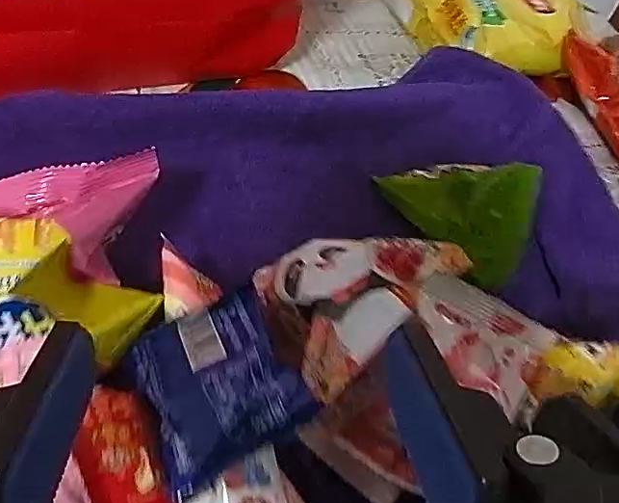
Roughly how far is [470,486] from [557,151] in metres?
0.273

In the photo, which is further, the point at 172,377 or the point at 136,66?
the point at 136,66

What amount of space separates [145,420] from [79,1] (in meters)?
0.189

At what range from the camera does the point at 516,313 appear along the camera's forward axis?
21.7 cm

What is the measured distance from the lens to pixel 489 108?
1.051 ft

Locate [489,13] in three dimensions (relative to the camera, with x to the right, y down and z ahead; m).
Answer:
(0.122, -0.153, 0.355)

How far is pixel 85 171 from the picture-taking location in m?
0.203

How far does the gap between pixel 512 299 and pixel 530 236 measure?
0.043 m

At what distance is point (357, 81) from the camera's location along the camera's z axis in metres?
0.361

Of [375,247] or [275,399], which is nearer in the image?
[275,399]

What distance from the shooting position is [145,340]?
7.80 inches

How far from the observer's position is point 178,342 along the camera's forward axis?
7.59 inches

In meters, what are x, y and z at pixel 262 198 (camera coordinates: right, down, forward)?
(-0.023, -0.026, 0.283)

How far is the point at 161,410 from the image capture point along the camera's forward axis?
0.177 metres

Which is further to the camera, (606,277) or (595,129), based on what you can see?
(595,129)

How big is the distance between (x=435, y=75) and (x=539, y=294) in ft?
0.455

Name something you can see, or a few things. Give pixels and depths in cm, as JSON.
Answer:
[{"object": "red packet", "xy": [120, 453], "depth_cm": 16.2}, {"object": "yellow packet", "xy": [19, 275], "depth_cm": 16.6}, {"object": "purple towel", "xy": [278, 149], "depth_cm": 29.2}, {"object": "pink packet", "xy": [65, 187], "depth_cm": 20.0}, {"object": "blue packet", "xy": [219, 394], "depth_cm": 17.4}, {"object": "green packet", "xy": [470, 211], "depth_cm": 25.7}]

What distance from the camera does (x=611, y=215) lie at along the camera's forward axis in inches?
11.32
